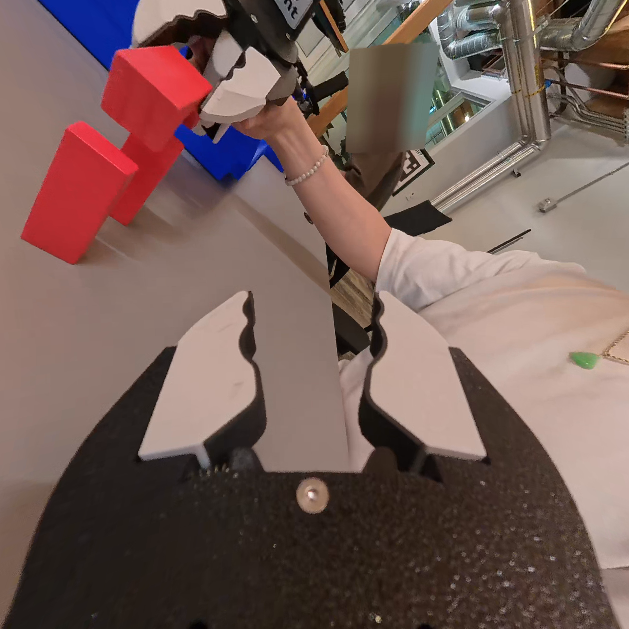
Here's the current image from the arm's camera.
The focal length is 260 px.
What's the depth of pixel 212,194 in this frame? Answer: 37.0 centimeters.
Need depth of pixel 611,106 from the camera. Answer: 261.3 centimeters.
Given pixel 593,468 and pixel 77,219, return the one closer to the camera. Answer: Pixel 77,219.
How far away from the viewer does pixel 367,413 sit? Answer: 7.3 centimeters.
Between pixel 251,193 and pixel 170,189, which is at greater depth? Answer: Pixel 251,193.
